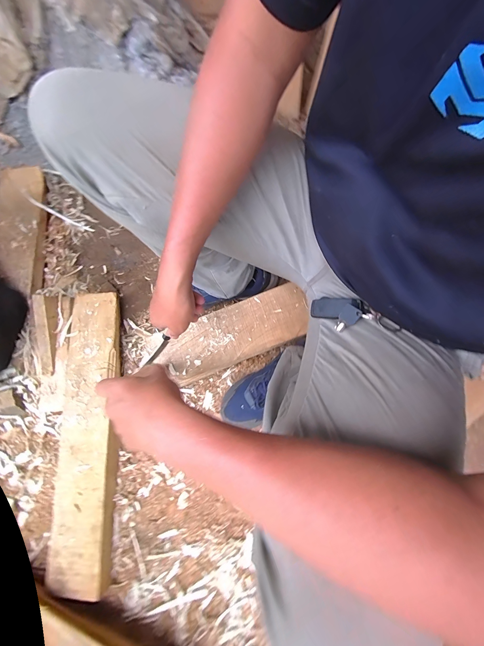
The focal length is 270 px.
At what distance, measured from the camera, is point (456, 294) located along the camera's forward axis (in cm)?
19.2

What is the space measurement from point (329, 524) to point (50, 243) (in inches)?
33.93

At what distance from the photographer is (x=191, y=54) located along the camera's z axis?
0.729 meters

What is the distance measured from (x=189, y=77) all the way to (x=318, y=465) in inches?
38.96

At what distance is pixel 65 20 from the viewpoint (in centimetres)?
68.0

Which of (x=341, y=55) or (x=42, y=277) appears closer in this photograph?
(x=341, y=55)

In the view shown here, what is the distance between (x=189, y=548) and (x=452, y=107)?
0.775 metres

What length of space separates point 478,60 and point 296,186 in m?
0.251

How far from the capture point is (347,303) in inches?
13.80

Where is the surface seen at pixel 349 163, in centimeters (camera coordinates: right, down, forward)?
(9.9, -14.7, 24.8)

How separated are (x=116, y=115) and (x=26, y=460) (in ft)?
2.541

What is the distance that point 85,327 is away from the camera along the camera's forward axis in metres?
0.643

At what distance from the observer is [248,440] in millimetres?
215

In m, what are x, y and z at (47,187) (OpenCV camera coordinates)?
(-0.531, -0.369, 0.733)

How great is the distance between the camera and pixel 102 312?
2.114ft

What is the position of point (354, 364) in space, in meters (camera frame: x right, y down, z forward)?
(0.131, 0.048, 0.313)

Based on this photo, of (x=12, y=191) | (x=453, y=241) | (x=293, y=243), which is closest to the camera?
(x=453, y=241)

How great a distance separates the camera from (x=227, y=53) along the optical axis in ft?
0.758

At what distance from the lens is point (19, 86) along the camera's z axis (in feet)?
2.375

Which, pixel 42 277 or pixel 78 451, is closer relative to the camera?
pixel 78 451

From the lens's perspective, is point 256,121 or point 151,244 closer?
point 256,121

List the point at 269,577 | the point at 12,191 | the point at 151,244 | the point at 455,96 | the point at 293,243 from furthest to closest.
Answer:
1. the point at 12,191
2. the point at 151,244
3. the point at 293,243
4. the point at 269,577
5. the point at 455,96

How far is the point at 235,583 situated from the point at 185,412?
1.803ft
